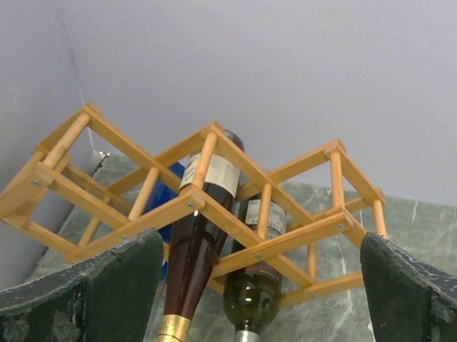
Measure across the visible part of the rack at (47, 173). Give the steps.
Actual size ≈ 46.5 cm
Edge pixels: (13, 178), (385, 234)
Apparent size = √((385 - 13)² + (234 - 178)²) = 376 px
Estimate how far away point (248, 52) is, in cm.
57.1
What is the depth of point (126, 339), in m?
0.113
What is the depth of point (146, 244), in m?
0.130
